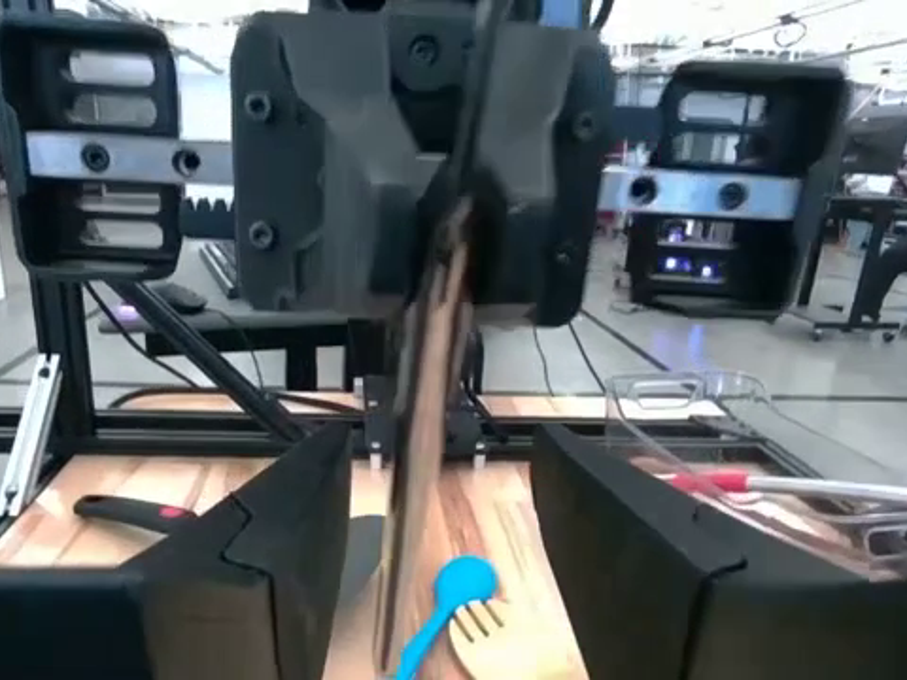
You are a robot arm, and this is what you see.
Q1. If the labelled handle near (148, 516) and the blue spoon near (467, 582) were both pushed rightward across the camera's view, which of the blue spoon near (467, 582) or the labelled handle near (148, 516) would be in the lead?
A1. the blue spoon

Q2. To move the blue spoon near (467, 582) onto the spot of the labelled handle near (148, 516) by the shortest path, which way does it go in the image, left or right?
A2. left

